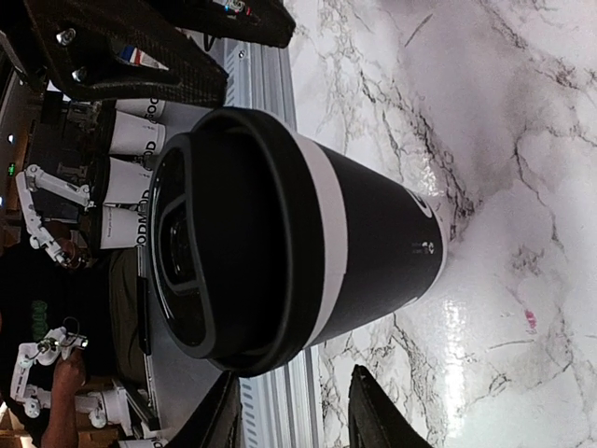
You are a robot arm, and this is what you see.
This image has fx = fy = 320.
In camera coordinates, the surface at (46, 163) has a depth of two hundred thirty-seven centimetres.
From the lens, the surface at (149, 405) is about sixty-one centimetres away.
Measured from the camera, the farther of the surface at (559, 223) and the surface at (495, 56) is the surface at (495, 56).
